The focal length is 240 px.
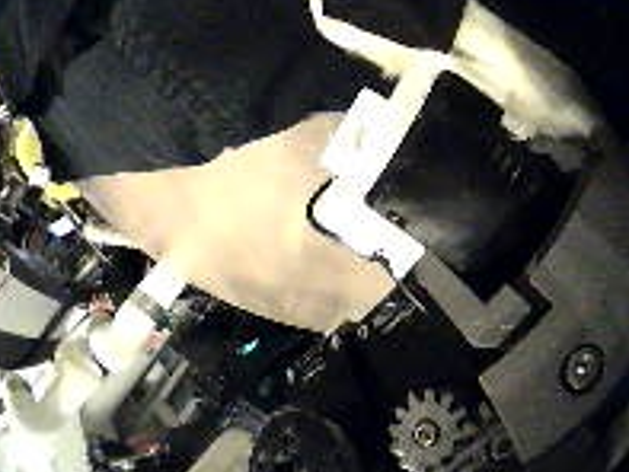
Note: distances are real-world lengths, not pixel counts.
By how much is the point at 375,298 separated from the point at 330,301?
4.9cm

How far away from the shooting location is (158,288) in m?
0.492

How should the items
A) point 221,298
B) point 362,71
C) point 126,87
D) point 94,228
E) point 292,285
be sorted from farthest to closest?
point 94,228 > point 221,298 > point 292,285 > point 126,87 > point 362,71

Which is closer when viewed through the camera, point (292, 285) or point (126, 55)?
point (126, 55)

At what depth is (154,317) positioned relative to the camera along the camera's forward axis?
1.566ft

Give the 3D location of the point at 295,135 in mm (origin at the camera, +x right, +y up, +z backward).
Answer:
(-7, 44, -100)

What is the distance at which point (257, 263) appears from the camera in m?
0.222

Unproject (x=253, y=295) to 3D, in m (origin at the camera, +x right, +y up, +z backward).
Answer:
(-0.076, -0.078, -0.305)

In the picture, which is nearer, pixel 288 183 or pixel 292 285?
pixel 288 183

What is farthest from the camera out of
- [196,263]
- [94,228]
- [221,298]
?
[94,228]

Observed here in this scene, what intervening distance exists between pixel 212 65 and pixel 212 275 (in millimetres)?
294

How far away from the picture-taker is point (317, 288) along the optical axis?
0.213 m

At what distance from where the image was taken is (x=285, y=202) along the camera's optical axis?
5.48 inches

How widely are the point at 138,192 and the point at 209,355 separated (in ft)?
1.465

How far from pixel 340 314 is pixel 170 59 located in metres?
0.245

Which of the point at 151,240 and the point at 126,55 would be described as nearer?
the point at 126,55

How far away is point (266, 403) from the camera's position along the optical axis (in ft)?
1.404

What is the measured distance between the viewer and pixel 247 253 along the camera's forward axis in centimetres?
21.4

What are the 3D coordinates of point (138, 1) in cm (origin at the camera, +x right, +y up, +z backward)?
(-7.5, 10.3, -5.5)

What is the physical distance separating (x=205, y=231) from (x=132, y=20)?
18.4cm

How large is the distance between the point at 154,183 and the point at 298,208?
149 millimetres

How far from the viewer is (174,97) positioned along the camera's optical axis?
0.099 metres

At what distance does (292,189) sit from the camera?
0.129 meters
